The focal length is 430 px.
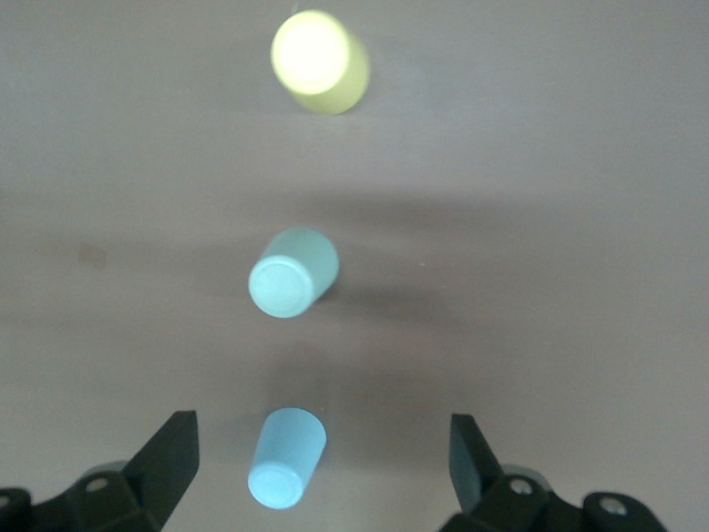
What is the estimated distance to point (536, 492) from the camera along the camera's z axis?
0.334ft

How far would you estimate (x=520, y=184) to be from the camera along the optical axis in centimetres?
40.1

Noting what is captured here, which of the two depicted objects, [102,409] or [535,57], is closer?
[535,57]

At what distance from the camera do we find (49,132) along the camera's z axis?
429 mm

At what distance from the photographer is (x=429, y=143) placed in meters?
0.399

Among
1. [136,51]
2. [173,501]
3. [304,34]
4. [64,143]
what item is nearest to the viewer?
[173,501]

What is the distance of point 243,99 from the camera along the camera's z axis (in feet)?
1.322

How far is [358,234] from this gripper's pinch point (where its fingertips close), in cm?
28.1

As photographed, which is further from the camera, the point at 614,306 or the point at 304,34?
the point at 614,306

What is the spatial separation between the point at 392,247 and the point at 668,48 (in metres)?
0.290

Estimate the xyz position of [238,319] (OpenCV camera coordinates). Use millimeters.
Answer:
(-129, 57, 468)

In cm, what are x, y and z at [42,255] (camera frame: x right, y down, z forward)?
(-34.7, -1.4, 46.8)

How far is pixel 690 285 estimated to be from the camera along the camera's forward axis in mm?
411

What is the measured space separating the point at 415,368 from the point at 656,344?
24.4cm

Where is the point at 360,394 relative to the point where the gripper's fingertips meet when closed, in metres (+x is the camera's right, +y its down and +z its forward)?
(0.014, 0.081, 0.316)

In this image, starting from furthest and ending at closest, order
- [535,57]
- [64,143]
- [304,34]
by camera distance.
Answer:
[64,143], [535,57], [304,34]

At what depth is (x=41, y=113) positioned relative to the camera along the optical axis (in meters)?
0.424

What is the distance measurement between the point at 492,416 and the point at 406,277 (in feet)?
0.611

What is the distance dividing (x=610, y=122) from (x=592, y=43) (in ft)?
0.226

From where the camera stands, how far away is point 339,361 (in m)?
0.471

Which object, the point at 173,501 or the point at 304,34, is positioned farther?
the point at 304,34

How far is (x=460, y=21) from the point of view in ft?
1.208

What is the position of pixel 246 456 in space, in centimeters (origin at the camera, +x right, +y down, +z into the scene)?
(-13.5, 22.9, 51.9)

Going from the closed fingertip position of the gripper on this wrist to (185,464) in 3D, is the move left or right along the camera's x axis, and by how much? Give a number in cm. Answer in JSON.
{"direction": "left", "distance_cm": 4.6}

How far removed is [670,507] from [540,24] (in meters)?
0.531

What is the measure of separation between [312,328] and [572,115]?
324 millimetres

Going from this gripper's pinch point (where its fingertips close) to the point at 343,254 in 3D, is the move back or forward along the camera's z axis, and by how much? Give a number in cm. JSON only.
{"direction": "forward", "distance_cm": 27.2}
